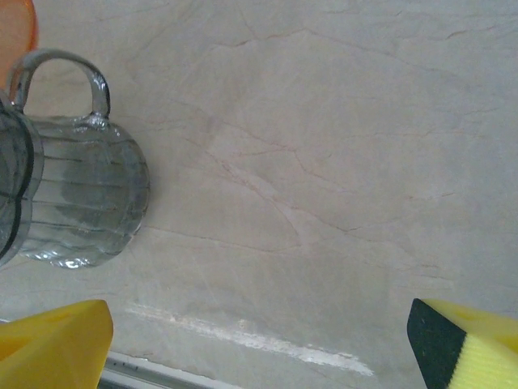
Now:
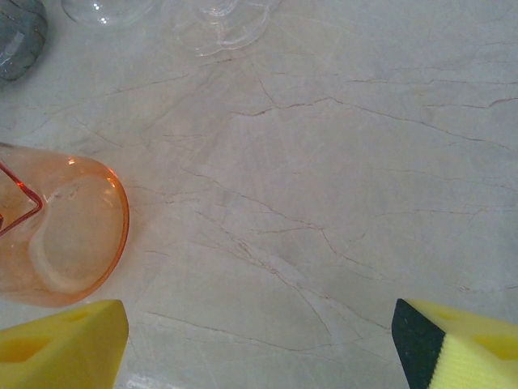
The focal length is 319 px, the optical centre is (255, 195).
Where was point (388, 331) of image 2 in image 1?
[347, 233]
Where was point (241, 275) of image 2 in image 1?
[225, 191]
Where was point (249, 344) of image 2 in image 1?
[232, 247]
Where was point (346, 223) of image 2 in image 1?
[315, 145]
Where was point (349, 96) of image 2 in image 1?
[323, 27]
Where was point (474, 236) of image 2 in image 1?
[421, 154]
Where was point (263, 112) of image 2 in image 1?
[243, 43]
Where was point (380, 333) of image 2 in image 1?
[340, 234]
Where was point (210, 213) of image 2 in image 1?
[196, 139]
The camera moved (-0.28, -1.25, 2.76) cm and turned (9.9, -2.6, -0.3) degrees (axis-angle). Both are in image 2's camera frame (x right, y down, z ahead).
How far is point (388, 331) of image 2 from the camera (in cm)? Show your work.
Same point in image 1: (347, 233)
Lens distortion: small
Without the rotation = (347, 233) rotated by (-9.9, 2.6, 0.3) degrees = (366, 292)
Parallax in y = 292 - 331 = -39 px
Pixels from centre = 292 - 195 = 97 px
Depth = (focal length * move down - pixels from centre * move ahead) / parallax = (319 * (-1.25) - 97 * 2.76) / (-39) = (-398.75 - 267.72) / (-39) = -666.47 / (-39) = 17.1 cm
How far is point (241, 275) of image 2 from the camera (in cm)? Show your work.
Same point in image 1: (225, 191)
Lens distortion: small
Without the rotation = (225, 191) rotated by (-9.9, 2.6, 0.3) degrees = (239, 246)
Parallax in y = 246 - 275 = -29 px
Pixels from centre = 246 - 195 = 51 px
Depth = (focal length * move down - pixels from centre * move ahead) / parallax = (319 * (-1.25) - 51 * 2.76) / (-29) = (-398.75 - 140.76) / (-29) = -539.51 / (-29) = 18.6 cm
